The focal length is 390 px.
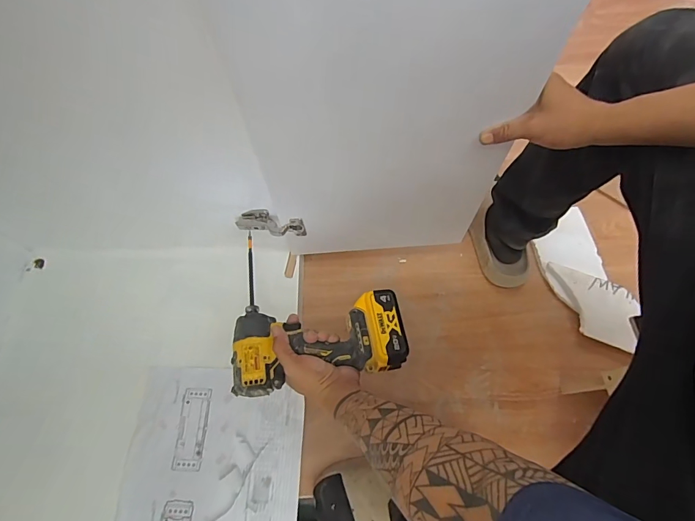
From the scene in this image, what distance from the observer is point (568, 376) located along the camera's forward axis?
0.78 m

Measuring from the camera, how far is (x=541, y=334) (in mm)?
817

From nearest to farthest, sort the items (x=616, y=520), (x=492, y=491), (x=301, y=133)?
(x=616, y=520)
(x=492, y=491)
(x=301, y=133)

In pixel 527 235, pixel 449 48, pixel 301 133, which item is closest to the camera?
pixel 449 48

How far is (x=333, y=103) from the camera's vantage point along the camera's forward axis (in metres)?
0.47

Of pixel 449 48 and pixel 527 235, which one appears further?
pixel 527 235

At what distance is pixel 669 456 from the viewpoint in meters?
0.33

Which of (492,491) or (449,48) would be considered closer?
(492,491)

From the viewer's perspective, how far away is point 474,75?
44.7 centimetres

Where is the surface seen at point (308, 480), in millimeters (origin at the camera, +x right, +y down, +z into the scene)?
(-72, 400, 717)

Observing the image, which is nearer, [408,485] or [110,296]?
[408,485]

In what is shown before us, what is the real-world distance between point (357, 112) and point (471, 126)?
0.15 m

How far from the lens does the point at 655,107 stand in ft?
1.34

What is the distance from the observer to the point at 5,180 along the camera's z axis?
745 millimetres

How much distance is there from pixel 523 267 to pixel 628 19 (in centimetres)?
92.4

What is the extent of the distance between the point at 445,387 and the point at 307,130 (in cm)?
55.9

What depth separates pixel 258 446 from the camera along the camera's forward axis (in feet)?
2.23

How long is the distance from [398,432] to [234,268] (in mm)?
533

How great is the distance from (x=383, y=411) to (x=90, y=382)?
1.936 ft

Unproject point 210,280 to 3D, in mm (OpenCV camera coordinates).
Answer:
(-279, 42, 805)

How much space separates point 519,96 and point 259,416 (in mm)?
641

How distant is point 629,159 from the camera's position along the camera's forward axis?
54.8 centimetres

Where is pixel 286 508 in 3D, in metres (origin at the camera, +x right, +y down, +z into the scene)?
(-0.100, 0.406, 0.646)
